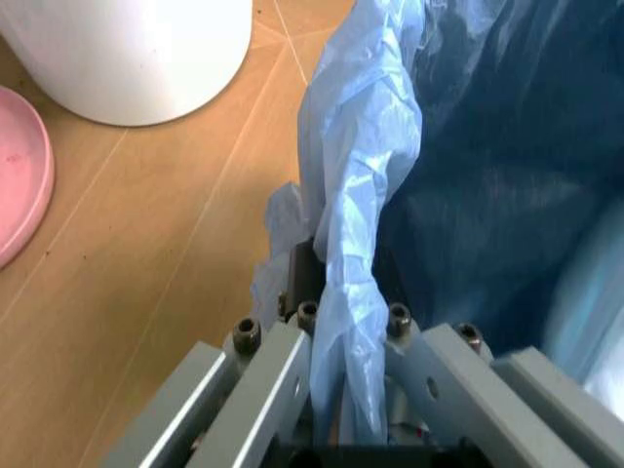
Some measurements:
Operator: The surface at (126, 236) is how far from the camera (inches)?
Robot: About 15.7 inches.
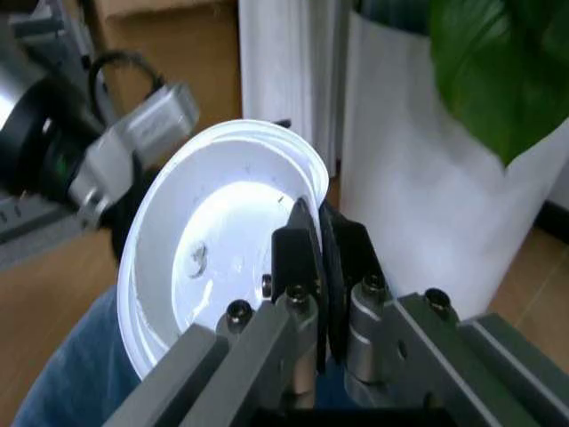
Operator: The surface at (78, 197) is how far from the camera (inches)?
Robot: About 7.2 inches.
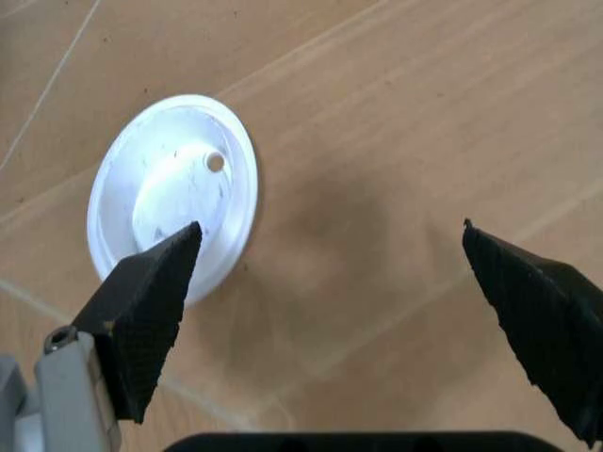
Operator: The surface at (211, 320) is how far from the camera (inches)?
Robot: About 6.5 inches.
